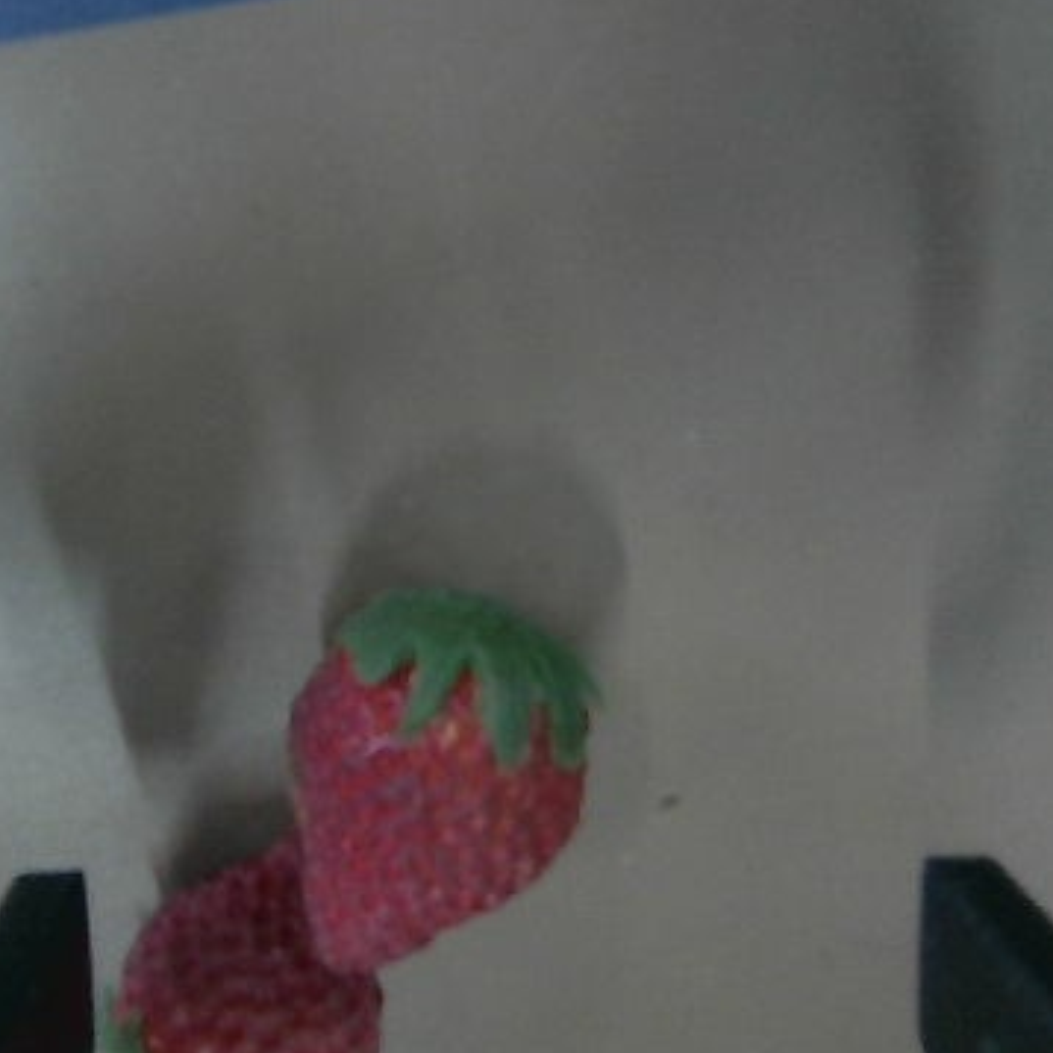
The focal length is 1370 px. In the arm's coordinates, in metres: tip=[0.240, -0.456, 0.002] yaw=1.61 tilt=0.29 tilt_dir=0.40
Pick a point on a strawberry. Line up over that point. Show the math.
Strawberry: pixel (436, 730)
Spot straight below the gripper: (482, 842)
Gap right in the image ≈ -0.009 m
Gap up in the image ≈ 0.036 m
Image right, in the arm's axes = (cos(yaw), sin(yaw)) = (cos(1.61), sin(1.61)) = (-0.039, 0.999)
Image up, in the arm's axes = (-sin(yaw), cos(yaw)) = (-0.999, -0.039)
Move = gap right × image right + gap up × image up = -0.009 × (-0.039, 0.999) + 0.036 × (-0.999, -0.039) = (-0.036, -0.010) m
Goal = tip + move = (0.240, -0.456) + (-0.036, -0.010) = (0.204, -0.466) m
Length of the move = √((-0.036)² + (-0.010)²) = 0.037 m
Lined up before the move (within 0.02 m)? 0.037 ≥ 0.02, so no
